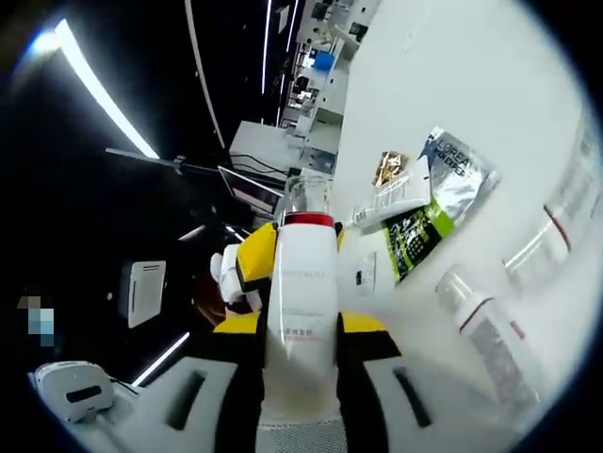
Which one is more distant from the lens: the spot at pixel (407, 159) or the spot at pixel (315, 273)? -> the spot at pixel (407, 159)
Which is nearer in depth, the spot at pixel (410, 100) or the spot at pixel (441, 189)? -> the spot at pixel (441, 189)
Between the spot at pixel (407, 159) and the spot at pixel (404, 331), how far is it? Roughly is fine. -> roughly 213 millimeters
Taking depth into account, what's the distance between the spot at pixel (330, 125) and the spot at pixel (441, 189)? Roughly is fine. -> roughly 3801 millimeters
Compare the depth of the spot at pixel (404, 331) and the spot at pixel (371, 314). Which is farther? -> the spot at pixel (371, 314)
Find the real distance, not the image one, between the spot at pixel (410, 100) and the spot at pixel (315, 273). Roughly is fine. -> roughly 303 millimeters
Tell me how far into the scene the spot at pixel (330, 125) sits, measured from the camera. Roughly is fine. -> roughly 3426 millimeters
